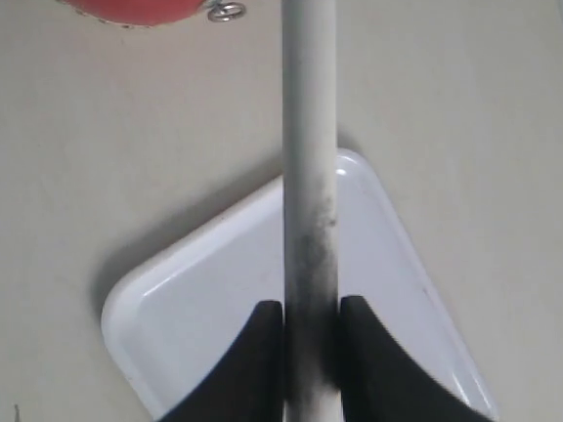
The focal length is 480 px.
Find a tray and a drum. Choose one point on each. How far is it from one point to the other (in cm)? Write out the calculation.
Tray: pixel (191, 304), depth ≈ 28.7 cm
Drum: pixel (137, 1), depth ≈ 22.3 cm
Offset across the image ≈ 15.3 cm
Depth offset = 28.7 - 22.3 = 6.4 cm
Total distance = sqrt(offset across the image^2 + depth offset^2) = sqrt(15.3^2 + 6.4^2) = 16.6 cm
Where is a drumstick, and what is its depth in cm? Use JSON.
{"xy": [311, 132], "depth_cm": 10.2}
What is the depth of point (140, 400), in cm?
27.6
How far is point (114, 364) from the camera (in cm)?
27.1
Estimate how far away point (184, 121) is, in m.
0.288
